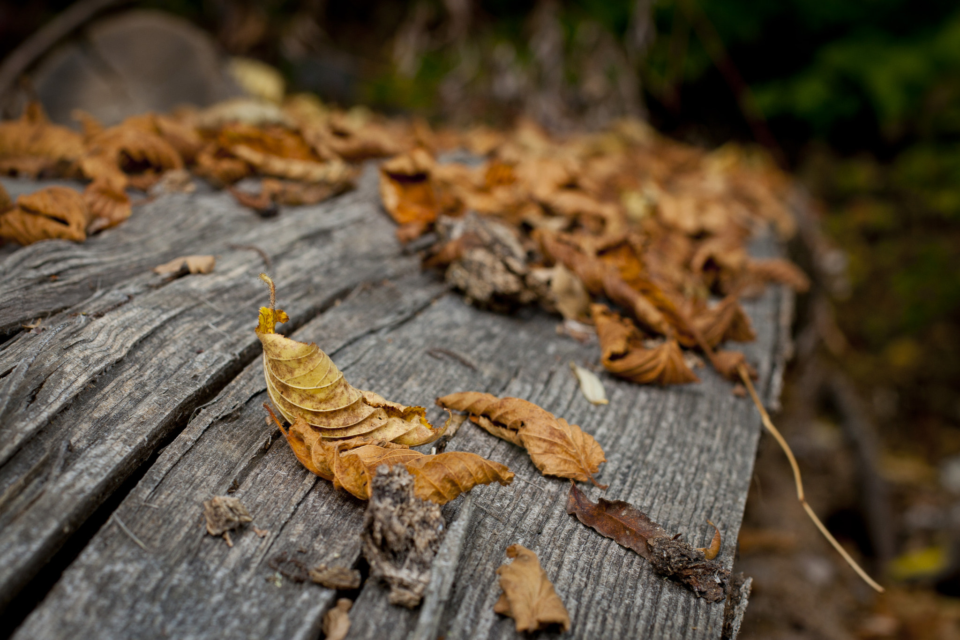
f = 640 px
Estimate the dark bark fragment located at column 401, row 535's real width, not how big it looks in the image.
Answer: 2.2 cm
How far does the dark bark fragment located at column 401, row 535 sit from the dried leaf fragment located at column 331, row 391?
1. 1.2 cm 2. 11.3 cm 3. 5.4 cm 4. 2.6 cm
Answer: 3. 5.4 cm
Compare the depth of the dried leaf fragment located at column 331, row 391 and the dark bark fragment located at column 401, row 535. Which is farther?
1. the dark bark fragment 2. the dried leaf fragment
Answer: 2. the dried leaf fragment
